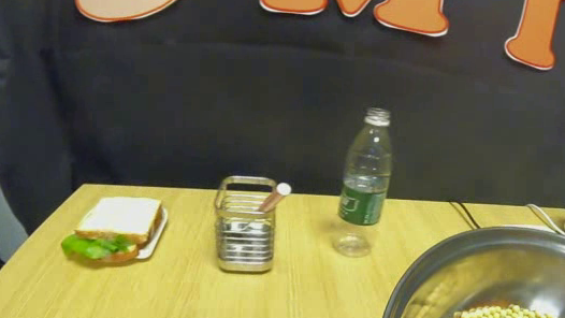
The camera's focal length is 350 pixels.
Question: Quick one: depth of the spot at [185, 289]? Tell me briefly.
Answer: That's 38.5 centimetres.

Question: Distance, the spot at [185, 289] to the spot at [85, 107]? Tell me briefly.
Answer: Roughly 59.0 centimetres in a straight line.

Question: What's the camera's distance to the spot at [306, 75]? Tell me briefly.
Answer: Around 67.7 centimetres.

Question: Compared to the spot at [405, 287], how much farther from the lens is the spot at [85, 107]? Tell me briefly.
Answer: About 57.4 centimetres.

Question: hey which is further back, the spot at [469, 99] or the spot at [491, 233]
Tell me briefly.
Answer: The spot at [469, 99] is the more distant one.

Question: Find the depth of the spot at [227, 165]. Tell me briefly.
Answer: That's 76.3 centimetres.

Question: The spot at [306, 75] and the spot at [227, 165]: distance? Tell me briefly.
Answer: Estimated: 28.1 centimetres.

